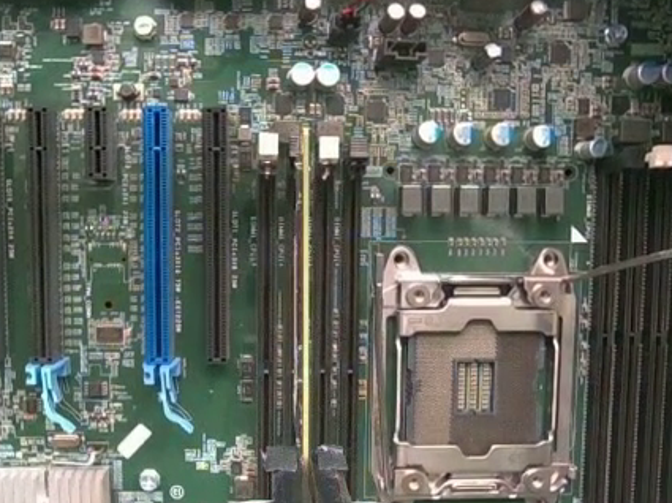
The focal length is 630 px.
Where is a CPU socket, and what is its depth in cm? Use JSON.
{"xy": [471, 350], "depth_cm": 23.1}
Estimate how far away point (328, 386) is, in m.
0.231
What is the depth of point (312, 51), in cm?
22.5
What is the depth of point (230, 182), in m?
0.225
